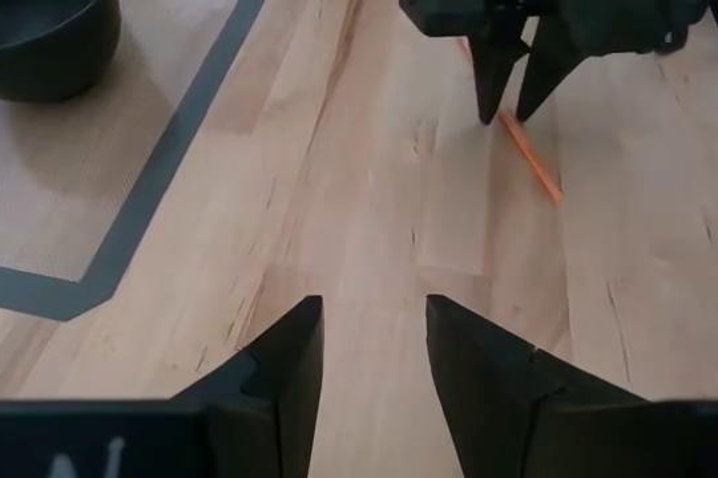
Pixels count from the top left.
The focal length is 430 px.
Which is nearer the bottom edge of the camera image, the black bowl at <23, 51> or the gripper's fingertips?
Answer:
The gripper's fingertips
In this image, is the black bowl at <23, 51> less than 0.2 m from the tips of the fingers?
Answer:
Nope
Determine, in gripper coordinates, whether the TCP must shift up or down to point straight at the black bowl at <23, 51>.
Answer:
Up
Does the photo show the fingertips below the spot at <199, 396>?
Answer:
Nope
